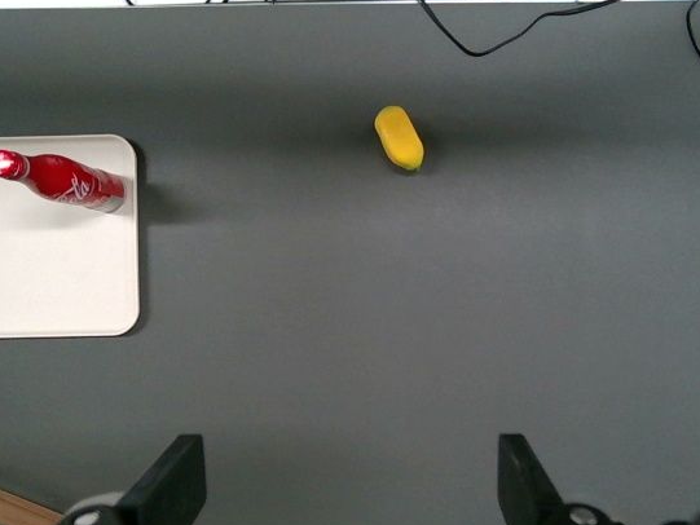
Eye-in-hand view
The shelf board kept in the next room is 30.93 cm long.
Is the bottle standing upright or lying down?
The bottle is lying on its side.
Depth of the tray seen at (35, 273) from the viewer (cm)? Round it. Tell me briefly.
It's 69 cm away.
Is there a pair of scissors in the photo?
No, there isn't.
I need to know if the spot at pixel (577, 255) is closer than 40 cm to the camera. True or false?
False
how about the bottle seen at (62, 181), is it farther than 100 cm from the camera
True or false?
False
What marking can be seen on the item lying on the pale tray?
It has white script-style lettering on a red background.
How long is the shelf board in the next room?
30.93 cm
